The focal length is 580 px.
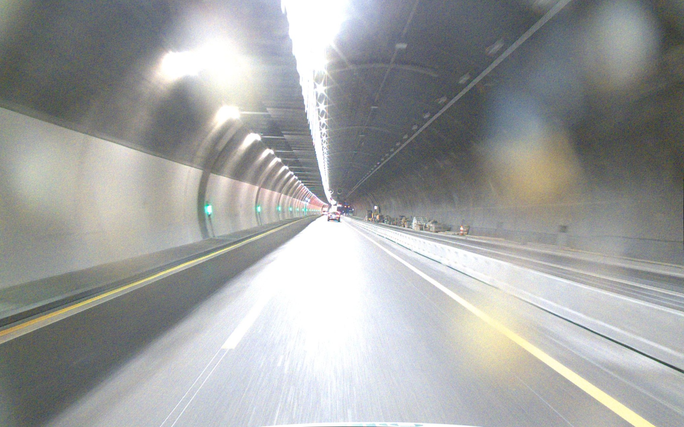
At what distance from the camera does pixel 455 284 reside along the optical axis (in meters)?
12.1

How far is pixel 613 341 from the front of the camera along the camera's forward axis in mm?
6756

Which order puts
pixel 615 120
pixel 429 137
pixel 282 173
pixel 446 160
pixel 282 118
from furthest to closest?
pixel 282 173 → pixel 446 160 → pixel 429 137 → pixel 282 118 → pixel 615 120

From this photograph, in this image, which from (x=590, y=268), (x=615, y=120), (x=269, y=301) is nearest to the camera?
(x=269, y=301)

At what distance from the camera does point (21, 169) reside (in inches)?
429

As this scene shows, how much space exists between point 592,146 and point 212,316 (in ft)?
61.3

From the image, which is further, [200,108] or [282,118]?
[282,118]

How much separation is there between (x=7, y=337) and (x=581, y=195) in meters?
23.2

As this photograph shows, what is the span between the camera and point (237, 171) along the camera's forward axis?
111 feet

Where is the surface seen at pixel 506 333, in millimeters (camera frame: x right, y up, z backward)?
(2007, -1484, -7268)

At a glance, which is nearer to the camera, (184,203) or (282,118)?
(184,203)

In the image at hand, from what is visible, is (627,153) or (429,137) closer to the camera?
(627,153)

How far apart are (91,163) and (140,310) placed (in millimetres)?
6563

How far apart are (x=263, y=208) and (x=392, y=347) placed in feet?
150

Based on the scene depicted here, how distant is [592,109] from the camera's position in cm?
2066

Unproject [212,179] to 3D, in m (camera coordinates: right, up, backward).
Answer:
(-6.58, 1.41, -28.04)

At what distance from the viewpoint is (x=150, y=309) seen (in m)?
8.76

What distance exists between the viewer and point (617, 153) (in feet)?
68.9

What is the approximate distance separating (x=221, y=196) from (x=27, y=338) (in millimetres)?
24682

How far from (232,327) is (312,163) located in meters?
43.4

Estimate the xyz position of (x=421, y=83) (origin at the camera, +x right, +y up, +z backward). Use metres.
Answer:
(3.85, 6.26, -29.82)

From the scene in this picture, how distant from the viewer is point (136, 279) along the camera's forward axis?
12.6 metres

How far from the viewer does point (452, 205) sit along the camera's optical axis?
51.2m
